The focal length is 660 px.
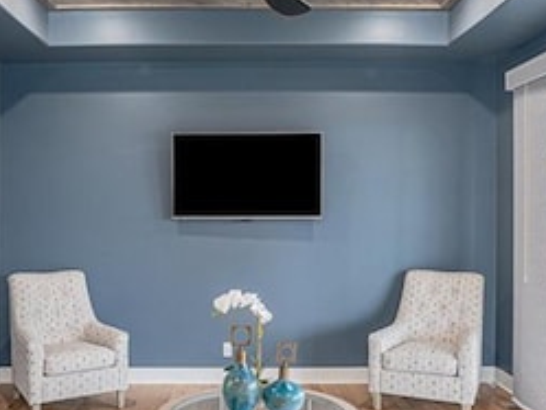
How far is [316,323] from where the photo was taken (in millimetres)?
5450

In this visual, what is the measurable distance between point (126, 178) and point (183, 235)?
670 millimetres

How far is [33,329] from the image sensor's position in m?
4.87

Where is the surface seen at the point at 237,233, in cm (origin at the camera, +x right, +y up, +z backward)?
(-29, -24, -545)

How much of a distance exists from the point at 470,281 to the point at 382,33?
1.98 m

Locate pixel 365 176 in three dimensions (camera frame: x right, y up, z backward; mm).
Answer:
(762, 236, -5462)

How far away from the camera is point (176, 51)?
510 centimetres

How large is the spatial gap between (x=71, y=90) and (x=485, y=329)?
3.96 meters

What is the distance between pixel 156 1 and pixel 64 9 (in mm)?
733

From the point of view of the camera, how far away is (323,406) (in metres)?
3.52

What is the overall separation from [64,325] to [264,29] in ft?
8.86

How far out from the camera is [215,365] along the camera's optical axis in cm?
544

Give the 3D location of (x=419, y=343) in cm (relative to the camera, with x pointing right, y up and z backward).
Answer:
(109, -103, -491)

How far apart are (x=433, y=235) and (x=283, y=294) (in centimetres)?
133

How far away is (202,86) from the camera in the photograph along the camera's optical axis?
17.9 ft

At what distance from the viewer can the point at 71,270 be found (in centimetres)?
539

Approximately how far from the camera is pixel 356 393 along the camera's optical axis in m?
5.13

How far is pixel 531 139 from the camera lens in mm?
4730
